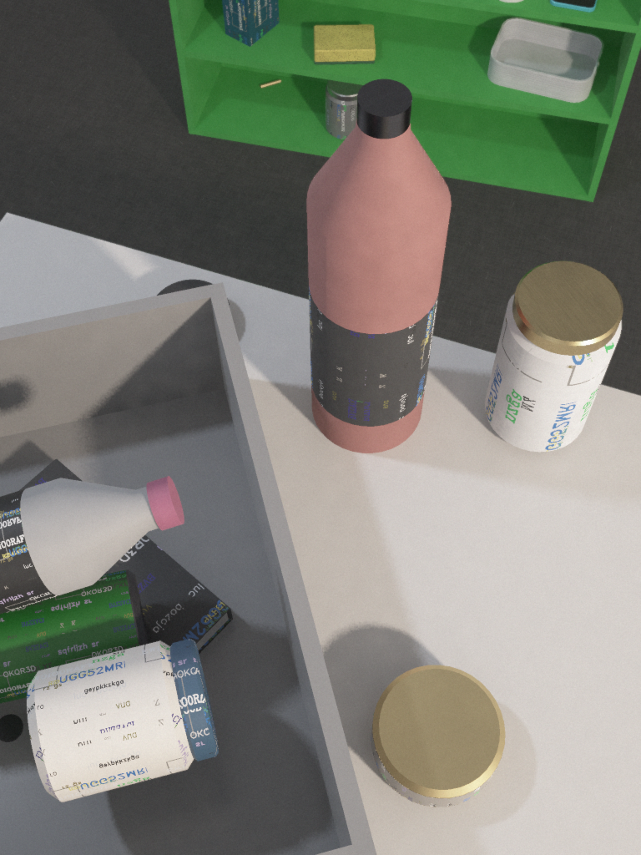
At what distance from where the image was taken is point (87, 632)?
2.105 feet

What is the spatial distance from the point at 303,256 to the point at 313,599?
1326mm

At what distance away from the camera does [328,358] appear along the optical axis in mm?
722

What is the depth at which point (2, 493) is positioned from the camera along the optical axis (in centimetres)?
79.0

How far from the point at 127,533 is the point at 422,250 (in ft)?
0.792

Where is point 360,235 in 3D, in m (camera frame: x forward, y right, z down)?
(0.607, 0.024, -0.112)

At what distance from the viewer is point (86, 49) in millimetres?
2309

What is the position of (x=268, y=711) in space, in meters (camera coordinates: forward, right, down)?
(0.702, -0.035, 0.192)

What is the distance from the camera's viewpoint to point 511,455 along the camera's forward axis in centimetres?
80.8

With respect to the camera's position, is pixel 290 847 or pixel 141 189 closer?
pixel 290 847

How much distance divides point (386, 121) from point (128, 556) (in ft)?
1.167

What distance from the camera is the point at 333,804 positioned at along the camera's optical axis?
0.632 metres

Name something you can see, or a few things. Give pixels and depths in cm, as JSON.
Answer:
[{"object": "bottle", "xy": [74, 533], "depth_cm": 59.2}, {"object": "coin", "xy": [10, 727], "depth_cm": 69.5}]

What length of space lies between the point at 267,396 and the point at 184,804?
1.047 ft

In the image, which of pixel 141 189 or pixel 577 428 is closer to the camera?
pixel 577 428

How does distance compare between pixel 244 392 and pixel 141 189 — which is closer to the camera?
pixel 244 392

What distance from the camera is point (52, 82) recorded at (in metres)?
2.255

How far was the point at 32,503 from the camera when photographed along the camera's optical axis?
1.965 feet
